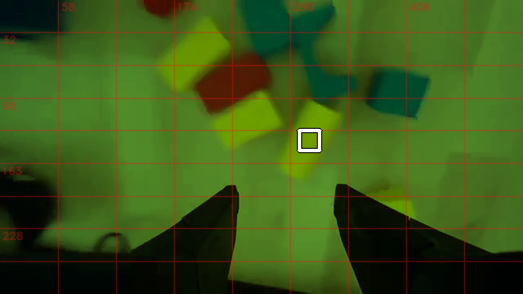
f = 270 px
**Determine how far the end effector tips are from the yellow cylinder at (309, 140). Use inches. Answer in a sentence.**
Measured at the fingertips, my distance to the yellow cylinder at (309, 140) is 3.9 inches.

